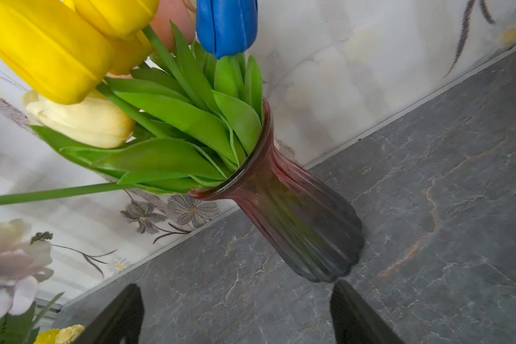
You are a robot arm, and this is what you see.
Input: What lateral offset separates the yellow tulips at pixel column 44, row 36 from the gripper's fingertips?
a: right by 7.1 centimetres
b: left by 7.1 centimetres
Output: b
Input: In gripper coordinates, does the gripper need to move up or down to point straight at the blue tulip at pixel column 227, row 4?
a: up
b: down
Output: a
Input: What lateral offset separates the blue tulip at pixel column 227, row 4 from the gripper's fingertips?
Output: left by 0.3 centimetres
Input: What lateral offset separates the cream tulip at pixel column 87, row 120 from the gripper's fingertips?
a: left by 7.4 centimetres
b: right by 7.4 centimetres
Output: a
